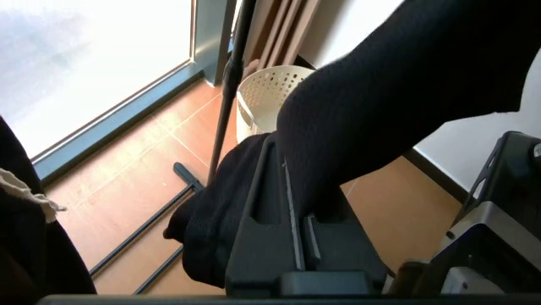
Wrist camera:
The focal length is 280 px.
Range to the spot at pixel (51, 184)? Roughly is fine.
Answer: ~103 cm
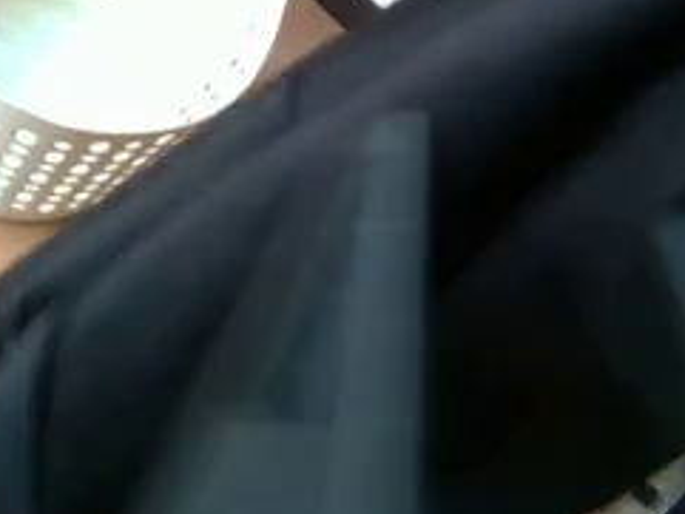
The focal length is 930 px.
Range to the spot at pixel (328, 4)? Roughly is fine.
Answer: ~148 cm
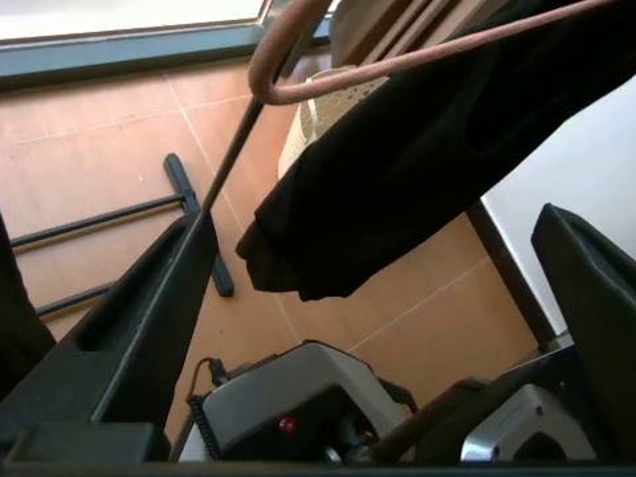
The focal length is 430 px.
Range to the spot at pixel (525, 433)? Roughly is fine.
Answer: ~35 cm
